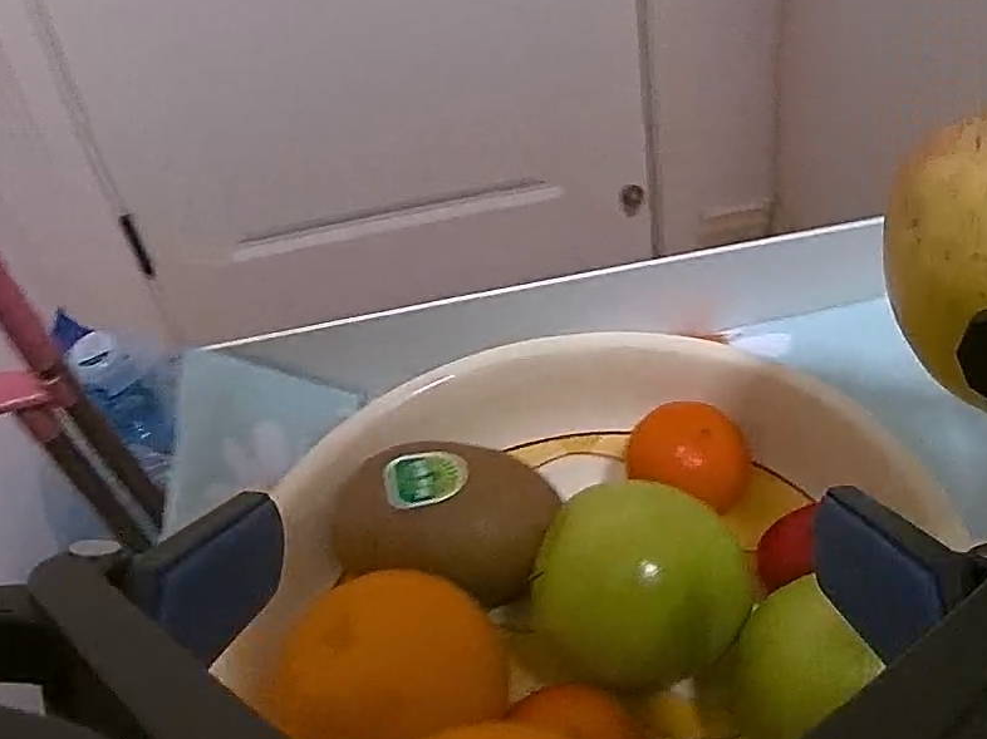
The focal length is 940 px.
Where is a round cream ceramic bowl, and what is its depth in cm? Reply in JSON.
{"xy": [816, 441], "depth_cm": 26.9}
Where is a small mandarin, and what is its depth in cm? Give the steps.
Location: (684, 452)
Edge pixels: (634, 427), (750, 474)
Apparent size = √((750 − 634)² + (474 − 427)²) = 125 px
True size ≈ 3.7 cm
Depth = focal length × true size / apparent size = 940 × 3.7 / 125 = 27.8 cm
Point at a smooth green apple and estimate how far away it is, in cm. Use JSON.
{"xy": [642, 597], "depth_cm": 20.7}
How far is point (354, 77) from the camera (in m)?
1.190
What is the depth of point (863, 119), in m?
1.050
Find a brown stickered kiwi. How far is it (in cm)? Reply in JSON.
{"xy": [455, 520], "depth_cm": 24.1}
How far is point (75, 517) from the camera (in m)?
0.842
